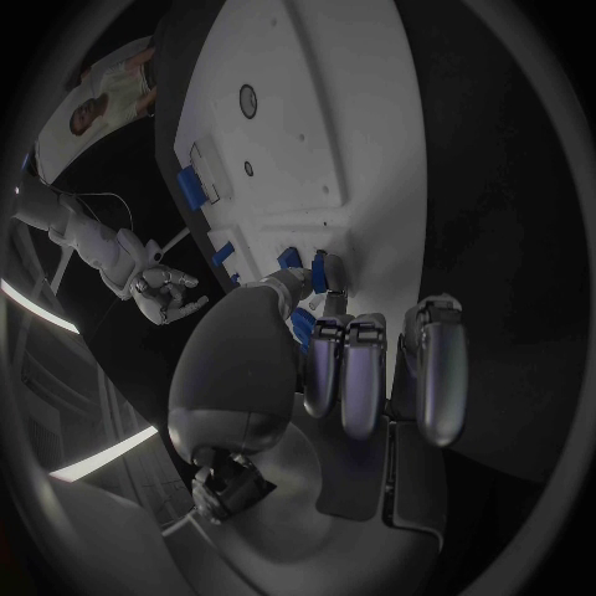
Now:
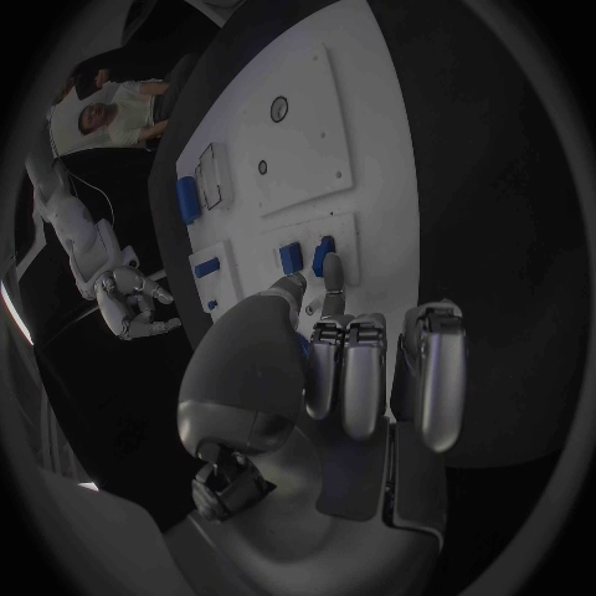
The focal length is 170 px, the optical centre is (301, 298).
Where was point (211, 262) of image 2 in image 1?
[226, 248]
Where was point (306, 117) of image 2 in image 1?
[278, 111]
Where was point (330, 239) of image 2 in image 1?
[324, 254]
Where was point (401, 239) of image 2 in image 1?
[401, 264]
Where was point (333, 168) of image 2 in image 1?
[318, 180]
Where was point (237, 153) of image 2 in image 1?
[223, 145]
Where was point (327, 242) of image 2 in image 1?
[319, 261]
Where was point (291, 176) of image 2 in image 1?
[277, 183]
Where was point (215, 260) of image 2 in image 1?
[229, 244]
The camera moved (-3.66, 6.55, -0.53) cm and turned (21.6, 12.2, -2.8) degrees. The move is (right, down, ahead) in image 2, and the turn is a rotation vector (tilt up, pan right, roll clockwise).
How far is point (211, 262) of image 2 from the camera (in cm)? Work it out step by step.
Match in image 1: (226, 248)
Lens distortion: too large to triangulate
Depth by eye ~ 23.8 cm
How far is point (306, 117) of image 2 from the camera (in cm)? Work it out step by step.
Match in image 1: (278, 111)
Lens distortion: too large to triangulate
Depth by eye ~ 11.7 cm
